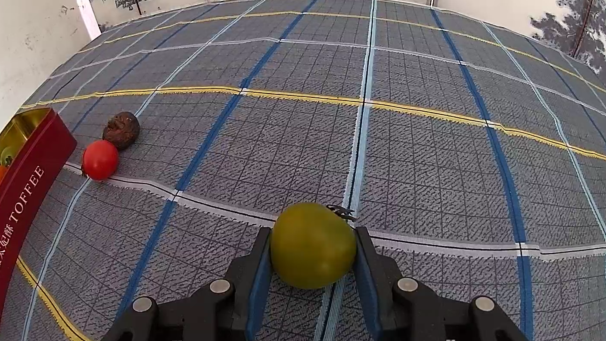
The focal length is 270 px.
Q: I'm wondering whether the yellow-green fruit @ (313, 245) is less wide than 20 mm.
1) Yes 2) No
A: 2
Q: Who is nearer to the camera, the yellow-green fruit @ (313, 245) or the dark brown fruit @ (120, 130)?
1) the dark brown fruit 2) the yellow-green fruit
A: 2
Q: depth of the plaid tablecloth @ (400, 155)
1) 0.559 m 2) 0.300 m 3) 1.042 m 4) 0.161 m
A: 4
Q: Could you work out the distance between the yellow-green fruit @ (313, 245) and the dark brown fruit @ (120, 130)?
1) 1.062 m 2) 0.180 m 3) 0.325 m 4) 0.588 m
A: 2
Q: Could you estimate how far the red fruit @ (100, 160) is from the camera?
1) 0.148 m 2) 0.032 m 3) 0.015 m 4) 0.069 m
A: 1
